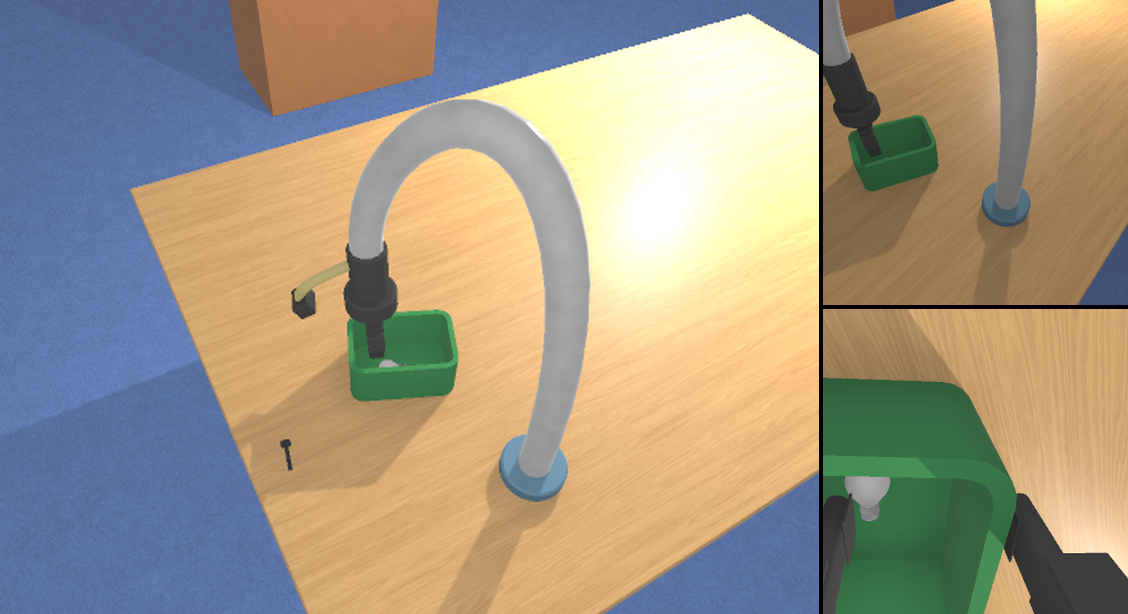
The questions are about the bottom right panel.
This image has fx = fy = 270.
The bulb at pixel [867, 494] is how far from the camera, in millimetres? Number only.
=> 141
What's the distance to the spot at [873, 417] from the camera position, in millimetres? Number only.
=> 99
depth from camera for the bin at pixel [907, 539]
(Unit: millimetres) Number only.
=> 204
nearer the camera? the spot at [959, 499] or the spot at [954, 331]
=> spot at [954, 331]
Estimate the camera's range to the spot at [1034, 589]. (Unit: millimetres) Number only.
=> 100
